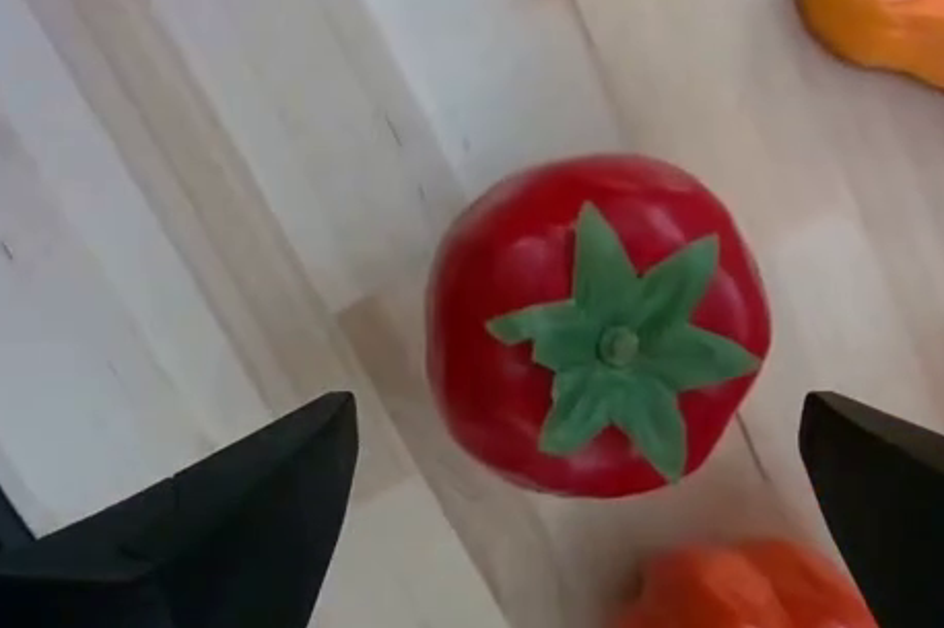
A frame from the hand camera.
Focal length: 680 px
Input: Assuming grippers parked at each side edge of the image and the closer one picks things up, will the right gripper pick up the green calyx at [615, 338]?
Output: Yes.
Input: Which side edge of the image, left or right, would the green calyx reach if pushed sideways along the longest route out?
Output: Left.
